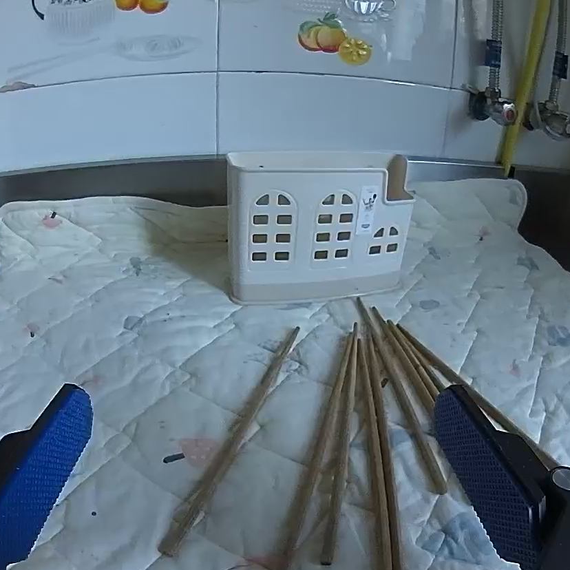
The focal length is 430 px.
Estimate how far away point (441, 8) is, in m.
0.471
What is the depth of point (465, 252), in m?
0.552
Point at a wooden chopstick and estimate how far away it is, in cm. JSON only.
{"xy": [218, 468], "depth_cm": 25.7}
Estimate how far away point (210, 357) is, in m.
0.357
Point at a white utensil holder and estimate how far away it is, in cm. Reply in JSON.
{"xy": [318, 226], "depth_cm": 40.2}
